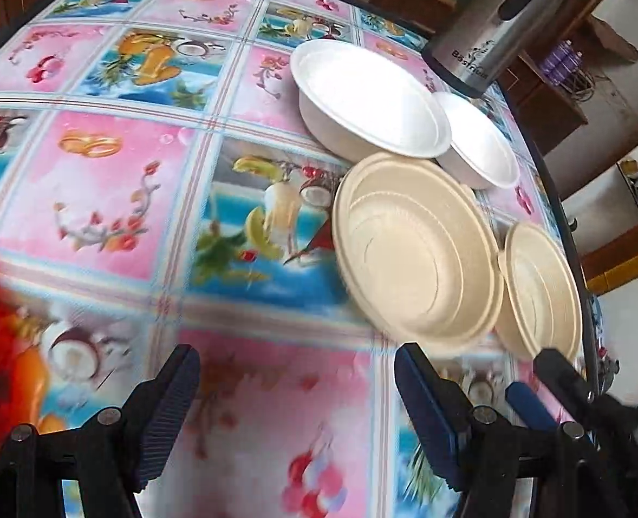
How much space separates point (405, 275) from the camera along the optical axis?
9.94 inches

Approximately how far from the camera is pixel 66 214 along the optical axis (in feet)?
0.564

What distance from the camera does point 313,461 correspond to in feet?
0.564

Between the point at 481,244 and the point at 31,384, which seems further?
the point at 481,244

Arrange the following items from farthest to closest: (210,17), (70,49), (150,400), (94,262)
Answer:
(210,17) → (70,49) → (94,262) → (150,400)

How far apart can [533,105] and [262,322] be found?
5.088ft

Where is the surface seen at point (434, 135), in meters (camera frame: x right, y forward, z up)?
(0.103, 0.269, 0.108)

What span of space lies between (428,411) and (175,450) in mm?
139

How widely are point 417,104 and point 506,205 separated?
173mm

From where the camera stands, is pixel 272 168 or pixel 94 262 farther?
pixel 272 168

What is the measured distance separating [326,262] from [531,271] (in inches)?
9.61

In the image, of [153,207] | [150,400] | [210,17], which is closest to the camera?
[150,400]

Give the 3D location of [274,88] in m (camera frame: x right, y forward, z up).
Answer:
(-0.040, 0.287, 0.162)

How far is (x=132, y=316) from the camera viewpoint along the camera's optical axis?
16.8cm

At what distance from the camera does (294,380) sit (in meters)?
0.190

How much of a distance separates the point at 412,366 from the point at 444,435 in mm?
30

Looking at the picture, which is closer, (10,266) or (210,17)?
(10,266)

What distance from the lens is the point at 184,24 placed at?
0.289 metres

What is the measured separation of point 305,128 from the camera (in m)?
0.278

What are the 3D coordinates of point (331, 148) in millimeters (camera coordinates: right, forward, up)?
(11, 257, 88)

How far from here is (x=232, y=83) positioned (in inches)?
10.68

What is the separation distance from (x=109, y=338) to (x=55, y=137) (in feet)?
0.547

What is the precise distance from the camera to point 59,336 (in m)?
0.145
